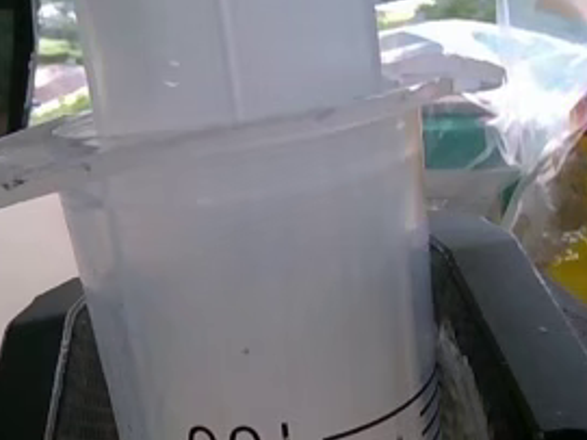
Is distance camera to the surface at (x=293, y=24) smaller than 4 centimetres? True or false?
False.
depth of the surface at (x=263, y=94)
7.2 centimetres.
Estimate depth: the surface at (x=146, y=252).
7.5 centimetres.
